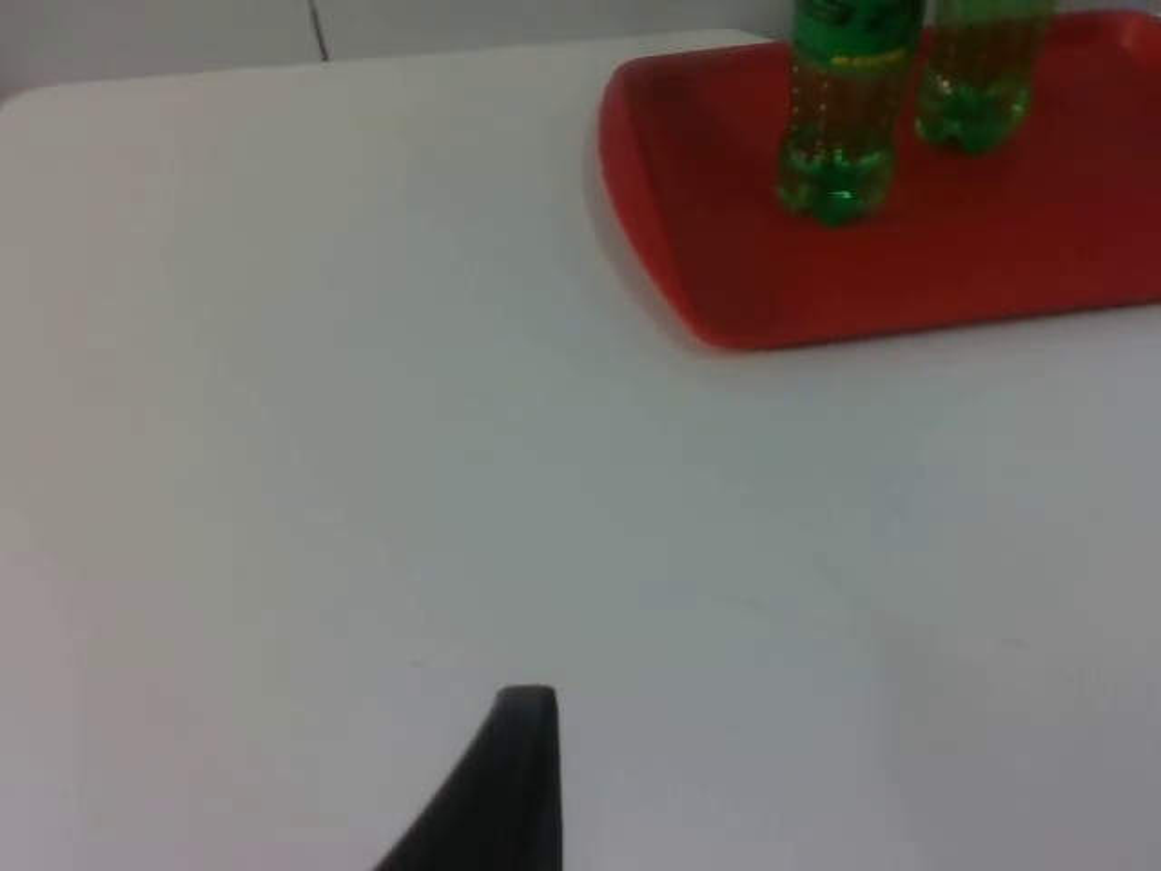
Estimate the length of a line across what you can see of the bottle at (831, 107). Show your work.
Physical size ~ 5.3 cm
Edge pixels: (792, 103), (896, 115)
Size in the image = sqrt((896 - 792)**2 + (115 - 103)**2) = 105 px
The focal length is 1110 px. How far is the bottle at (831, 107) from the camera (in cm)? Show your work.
Distance from the camera = focal length * physical size / size in the image = 1110 * 5.3 / 105 = 56.0 cm
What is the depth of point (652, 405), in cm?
53.4
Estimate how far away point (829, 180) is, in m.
0.593
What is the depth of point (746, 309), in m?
0.567
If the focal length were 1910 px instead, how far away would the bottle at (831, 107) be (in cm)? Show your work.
Distance from the camera = focal length * physical size / size in the image = 1910 * 5.3 / 105 = 96.4 cm
